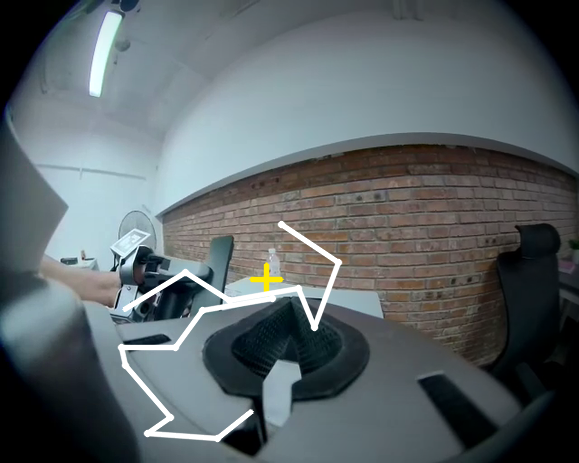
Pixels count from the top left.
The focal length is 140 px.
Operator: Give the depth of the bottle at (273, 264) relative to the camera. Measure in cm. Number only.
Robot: 64.2
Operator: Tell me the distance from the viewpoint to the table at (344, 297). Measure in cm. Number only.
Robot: 57.4
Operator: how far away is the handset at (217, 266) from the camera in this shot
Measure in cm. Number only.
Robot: 20.3
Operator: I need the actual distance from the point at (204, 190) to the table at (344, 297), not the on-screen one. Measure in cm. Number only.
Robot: 127.0
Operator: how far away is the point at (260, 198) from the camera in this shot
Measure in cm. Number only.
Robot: 87.6
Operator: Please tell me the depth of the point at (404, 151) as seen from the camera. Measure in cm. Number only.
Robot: 48.8
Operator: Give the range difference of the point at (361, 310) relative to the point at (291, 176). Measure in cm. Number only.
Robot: -32.2
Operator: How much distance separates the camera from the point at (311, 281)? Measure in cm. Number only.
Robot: 71.8
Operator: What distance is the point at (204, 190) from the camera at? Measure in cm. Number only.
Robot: 103.4
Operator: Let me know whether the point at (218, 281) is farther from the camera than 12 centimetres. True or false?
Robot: True.
